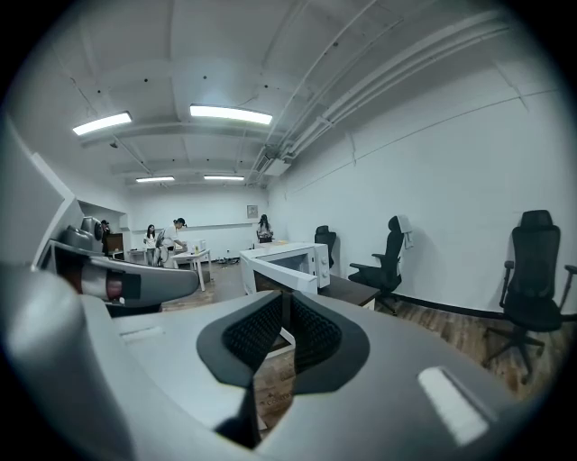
How far back from the lens is the spot at pixel (394, 281)?
A) 259 centimeters B) 178 centimeters C) 122 centimeters
C
Depth estimate for the spot at pixel (245, 193), please.
A) 323 centimeters B) 552 centimeters
B
how far away is the spot at pixel (316, 125) from the camera in this shot
A) 113 centimeters B) 193 centimeters C) 329 centimeters
B
From the camera, how far is the spot at pixel (395, 288)?
A) 978 centimeters B) 488 centimeters C) 122 centimeters D) 244 centimeters
C
Estimate how far from the lens the spot at pixel (411, 194) is.
A) 131 centimeters B) 283 centimeters
A
Find the distance between the spot at pixel (411, 265) and the camera.
A) 78 centimeters B) 134 centimeters C) 26 centimeters D) 45 centimeters
B
What distance separates the spot at pixel (204, 298) from the camera?
A) 996 centimeters B) 456 centimeters C) 209 centimeters D) 96 centimeters
C
